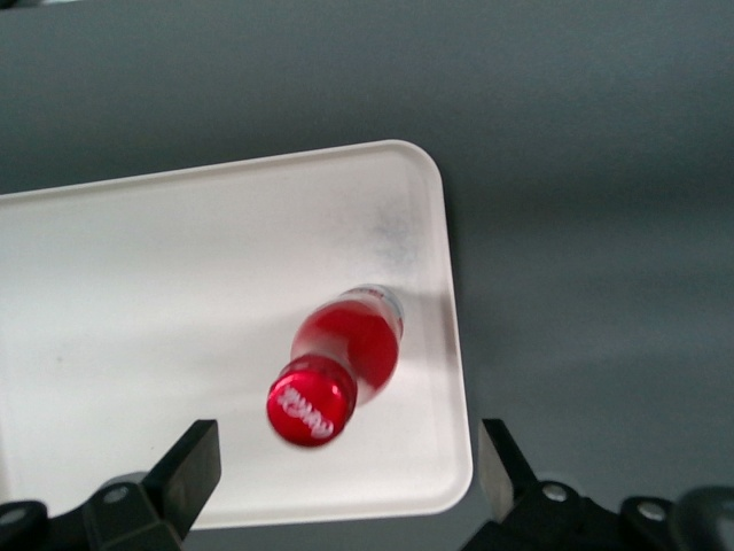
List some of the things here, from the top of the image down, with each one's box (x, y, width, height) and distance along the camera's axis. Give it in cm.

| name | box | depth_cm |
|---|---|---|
| white plastic tray | [0, 141, 471, 387] | 33.1 |
| red bottle | [267, 285, 136, 162] | 17.3 |

